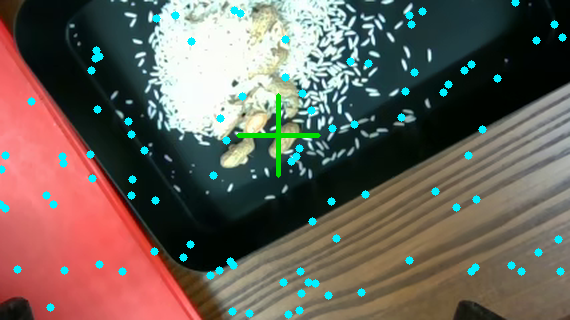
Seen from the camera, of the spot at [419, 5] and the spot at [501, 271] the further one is the spot at [501, 271].
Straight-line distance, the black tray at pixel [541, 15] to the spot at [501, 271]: 16.5 cm.
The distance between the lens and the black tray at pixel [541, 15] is 25.8 cm.
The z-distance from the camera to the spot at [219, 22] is 24.9 cm.
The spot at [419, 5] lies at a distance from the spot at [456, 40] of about 3.0 cm.
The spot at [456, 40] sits 26.1 cm from the camera.
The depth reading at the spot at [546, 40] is 26.2 cm.
